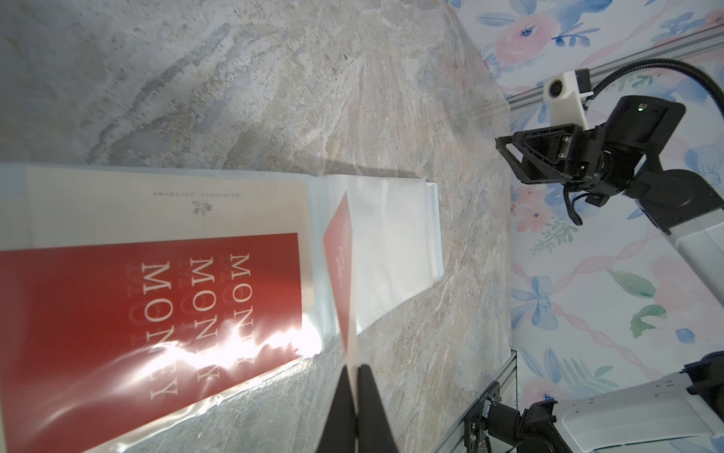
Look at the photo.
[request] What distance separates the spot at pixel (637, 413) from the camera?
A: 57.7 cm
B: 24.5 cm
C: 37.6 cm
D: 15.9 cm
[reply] C: 37.6 cm
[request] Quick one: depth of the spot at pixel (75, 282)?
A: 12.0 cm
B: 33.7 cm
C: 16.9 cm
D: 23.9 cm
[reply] A: 12.0 cm
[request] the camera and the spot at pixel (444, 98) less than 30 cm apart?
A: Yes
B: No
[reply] B: No
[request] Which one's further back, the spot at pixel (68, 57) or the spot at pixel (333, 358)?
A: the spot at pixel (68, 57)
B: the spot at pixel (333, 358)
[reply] B: the spot at pixel (333, 358)
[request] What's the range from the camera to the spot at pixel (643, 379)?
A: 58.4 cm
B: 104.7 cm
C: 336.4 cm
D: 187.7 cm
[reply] A: 58.4 cm
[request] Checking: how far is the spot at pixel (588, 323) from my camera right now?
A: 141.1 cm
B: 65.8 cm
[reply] B: 65.8 cm
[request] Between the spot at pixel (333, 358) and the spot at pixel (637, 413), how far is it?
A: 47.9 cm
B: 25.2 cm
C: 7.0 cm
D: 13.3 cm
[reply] A: 47.9 cm
